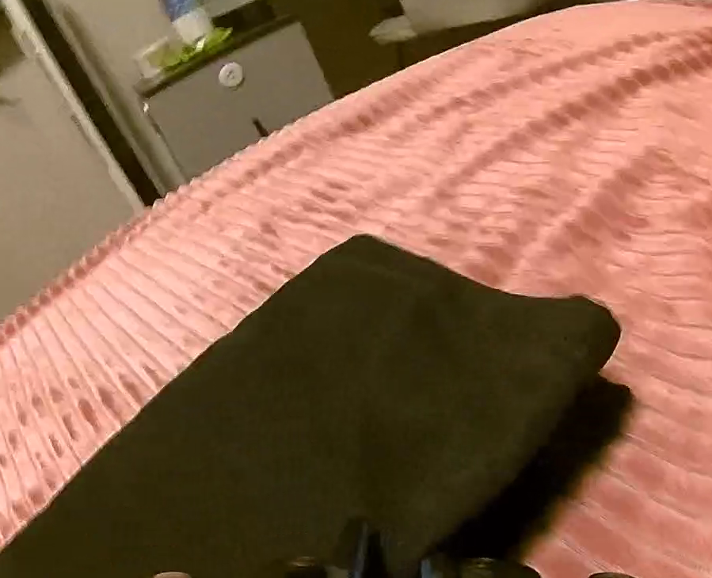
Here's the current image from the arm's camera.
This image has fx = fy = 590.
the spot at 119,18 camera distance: 143.3cm
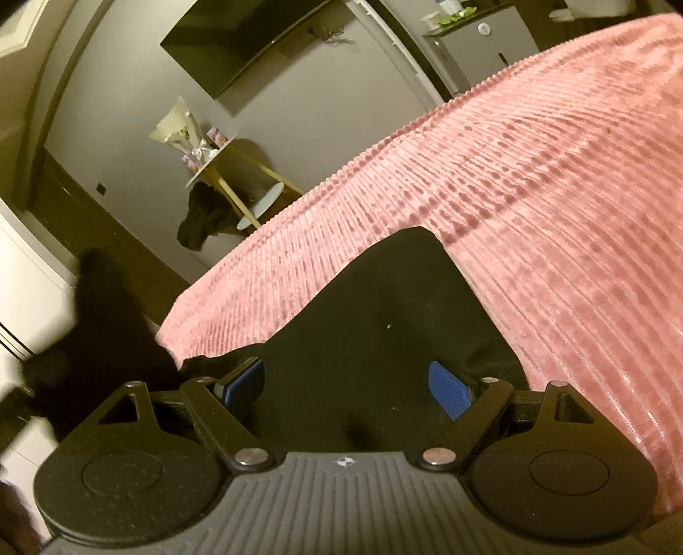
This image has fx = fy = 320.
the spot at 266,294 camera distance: 43.3cm
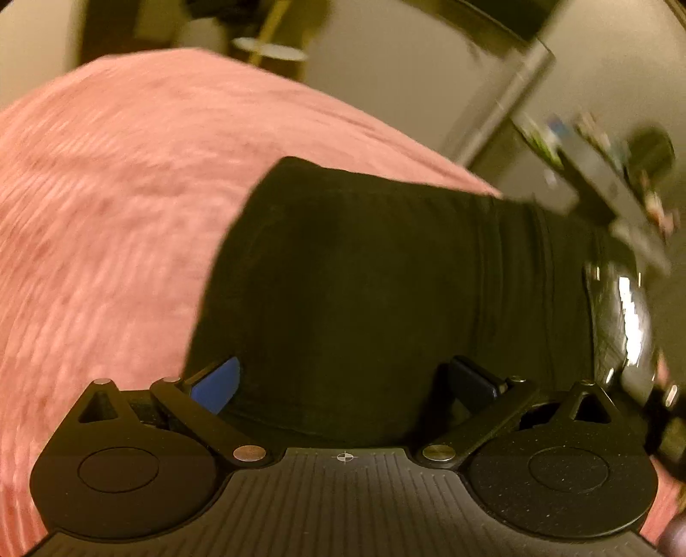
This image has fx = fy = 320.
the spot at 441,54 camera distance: 134.4cm
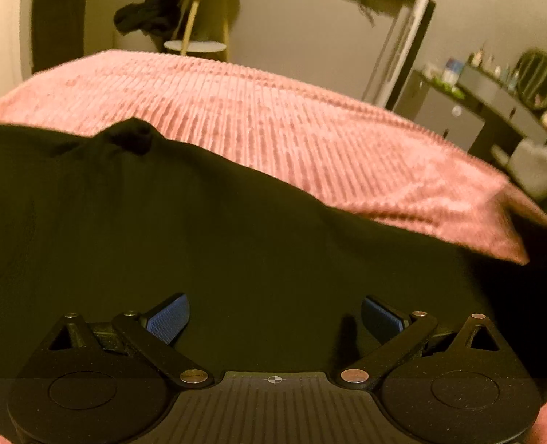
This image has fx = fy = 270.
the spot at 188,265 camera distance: 15.8cm
